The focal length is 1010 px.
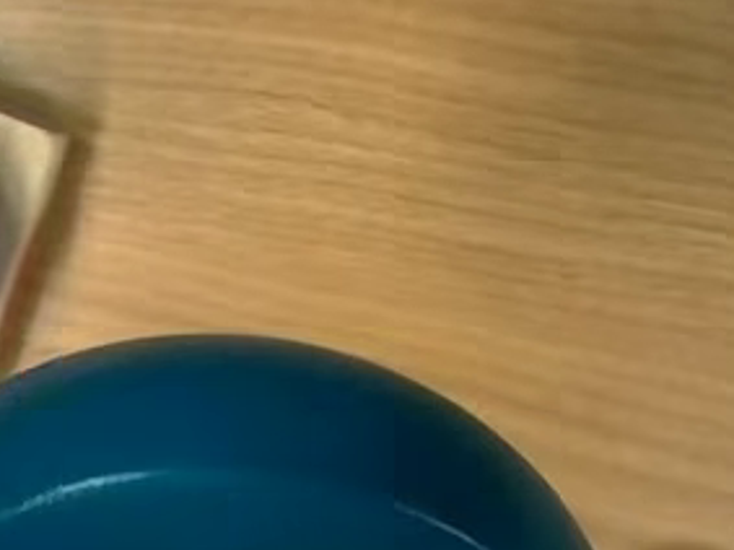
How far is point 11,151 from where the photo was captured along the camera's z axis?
22.7 cm

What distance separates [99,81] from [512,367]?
0.131m

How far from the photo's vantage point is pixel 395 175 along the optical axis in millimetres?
259

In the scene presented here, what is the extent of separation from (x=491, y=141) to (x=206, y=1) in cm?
7.9

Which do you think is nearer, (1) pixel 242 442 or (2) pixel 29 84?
(1) pixel 242 442

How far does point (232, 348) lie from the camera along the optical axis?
74 millimetres

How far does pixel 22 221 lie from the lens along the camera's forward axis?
23.0cm

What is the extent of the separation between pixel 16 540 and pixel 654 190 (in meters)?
0.228

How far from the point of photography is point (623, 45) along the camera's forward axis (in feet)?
0.843

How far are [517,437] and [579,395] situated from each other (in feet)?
0.065

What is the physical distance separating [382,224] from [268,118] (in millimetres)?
40

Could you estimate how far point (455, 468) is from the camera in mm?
71

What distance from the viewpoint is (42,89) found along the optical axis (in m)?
0.243

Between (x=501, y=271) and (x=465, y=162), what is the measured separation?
0.099 ft

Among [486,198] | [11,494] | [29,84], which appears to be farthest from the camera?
[486,198]

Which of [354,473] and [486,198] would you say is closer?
[354,473]

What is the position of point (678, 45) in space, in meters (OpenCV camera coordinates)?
(0.074, -0.056, 0.258)

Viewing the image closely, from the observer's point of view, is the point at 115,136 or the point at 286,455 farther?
the point at 115,136

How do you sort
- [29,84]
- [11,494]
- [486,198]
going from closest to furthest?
[11,494] → [29,84] → [486,198]

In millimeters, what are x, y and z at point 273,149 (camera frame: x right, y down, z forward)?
(-24, -32, 254)

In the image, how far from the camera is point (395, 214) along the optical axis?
0.262m

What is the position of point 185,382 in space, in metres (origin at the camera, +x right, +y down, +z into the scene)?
(-0.013, 0.008, 0.069)

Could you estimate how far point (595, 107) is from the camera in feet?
0.853
